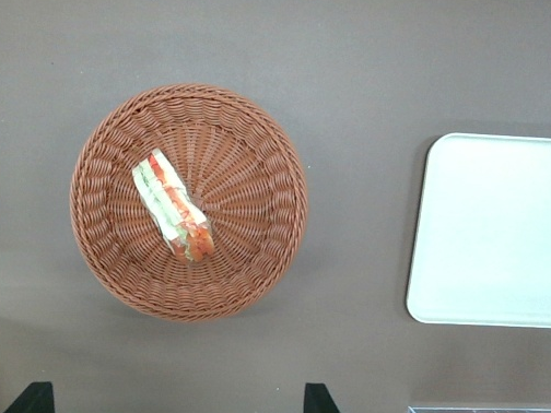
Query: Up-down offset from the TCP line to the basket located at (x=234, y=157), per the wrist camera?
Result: 11.1 cm up
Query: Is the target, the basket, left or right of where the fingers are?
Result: right
